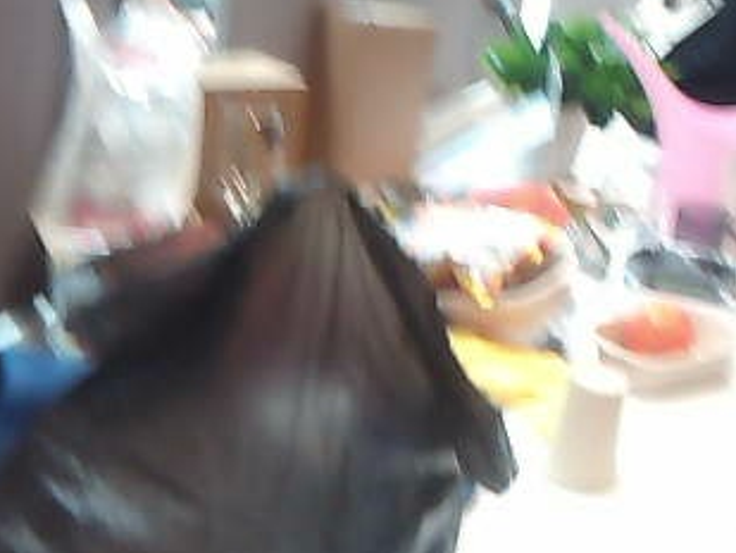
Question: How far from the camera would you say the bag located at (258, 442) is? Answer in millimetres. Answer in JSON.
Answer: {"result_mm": 494}

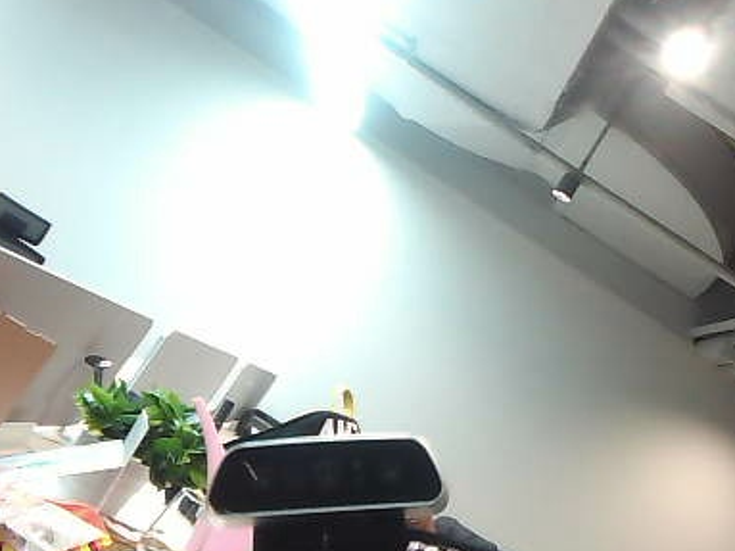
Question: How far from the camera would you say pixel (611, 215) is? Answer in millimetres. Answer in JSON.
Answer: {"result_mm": 5150}

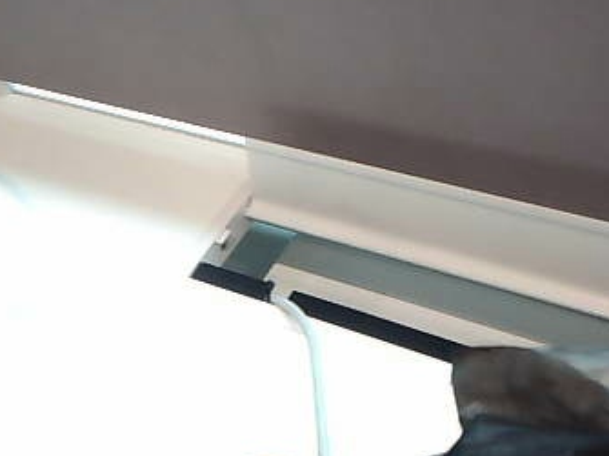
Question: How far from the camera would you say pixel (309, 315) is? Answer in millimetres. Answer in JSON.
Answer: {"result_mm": 568}

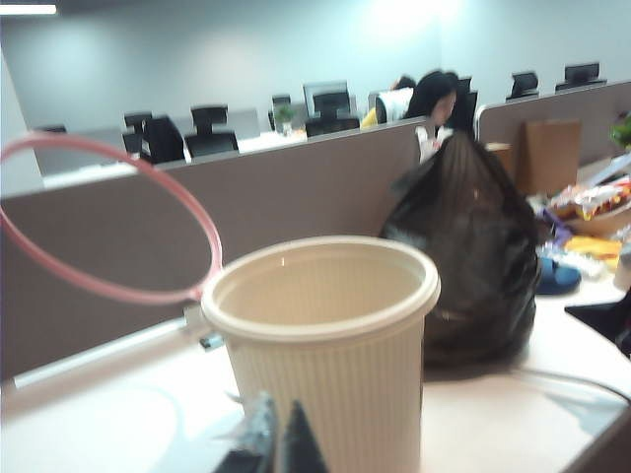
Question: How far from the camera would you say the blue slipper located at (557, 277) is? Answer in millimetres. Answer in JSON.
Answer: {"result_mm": 919}

